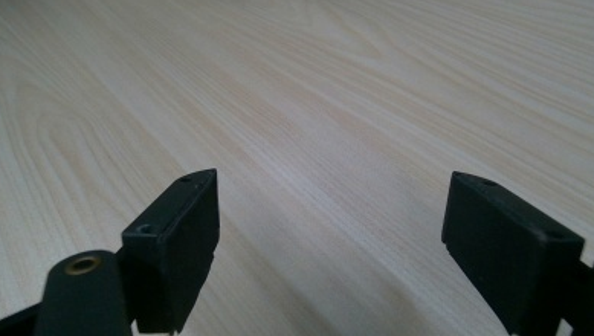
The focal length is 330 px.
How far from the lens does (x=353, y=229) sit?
0.458ft

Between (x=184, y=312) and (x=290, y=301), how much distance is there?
0.059 m

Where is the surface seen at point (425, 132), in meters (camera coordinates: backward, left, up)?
(-0.167, -0.065, 0.018)

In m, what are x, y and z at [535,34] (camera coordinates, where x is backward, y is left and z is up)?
(-0.205, -0.149, 0.084)

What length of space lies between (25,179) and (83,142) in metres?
0.031

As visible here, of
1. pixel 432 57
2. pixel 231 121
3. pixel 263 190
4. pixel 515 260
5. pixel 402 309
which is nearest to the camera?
pixel 515 260

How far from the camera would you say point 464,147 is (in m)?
0.160

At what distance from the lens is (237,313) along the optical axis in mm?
124

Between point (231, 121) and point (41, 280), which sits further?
point (231, 121)

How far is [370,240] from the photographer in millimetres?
136

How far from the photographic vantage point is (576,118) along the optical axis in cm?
16.6

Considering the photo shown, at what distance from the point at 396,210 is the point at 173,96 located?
13.7 cm

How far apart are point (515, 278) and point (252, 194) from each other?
0.106m

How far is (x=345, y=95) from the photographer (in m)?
0.184

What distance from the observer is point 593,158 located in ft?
0.499

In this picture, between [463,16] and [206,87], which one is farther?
[463,16]

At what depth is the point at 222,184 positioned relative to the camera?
0.156 meters

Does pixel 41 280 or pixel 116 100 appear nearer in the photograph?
pixel 41 280

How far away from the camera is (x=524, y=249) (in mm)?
68

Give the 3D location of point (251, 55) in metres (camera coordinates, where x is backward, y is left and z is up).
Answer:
(-0.208, 0.029, 0.071)

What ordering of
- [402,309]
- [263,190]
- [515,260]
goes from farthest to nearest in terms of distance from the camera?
[263,190]
[402,309]
[515,260]

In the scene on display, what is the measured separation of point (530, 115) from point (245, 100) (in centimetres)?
15.1

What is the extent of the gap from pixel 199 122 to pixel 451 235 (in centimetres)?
13.5
